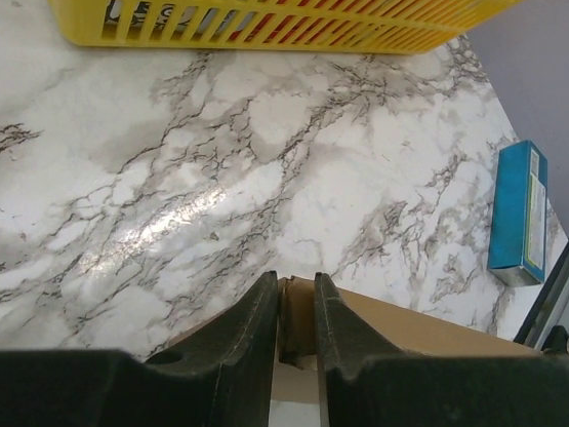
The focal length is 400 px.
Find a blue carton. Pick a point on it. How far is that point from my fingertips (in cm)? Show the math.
Where the fingertips would meet: pixel (295, 283), depth ~ 14.9 cm
Blue carton: pixel (518, 240), depth ~ 44.7 cm
Ahead = object depth - fingertip depth = 44.7 - 14.9 = 29.8 cm
Right of the fingertips ~ 23.7 cm
Down from the fingertips ~ -1.0 cm
Total distance = sqrt(ahead**2 + right**2 + down**2) = sqrt(29.8**2 + 23.7**2 + (-1.0)**2) = 38.1 cm
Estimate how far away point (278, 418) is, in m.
0.272
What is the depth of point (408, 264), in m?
0.383
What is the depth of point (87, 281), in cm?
22.5
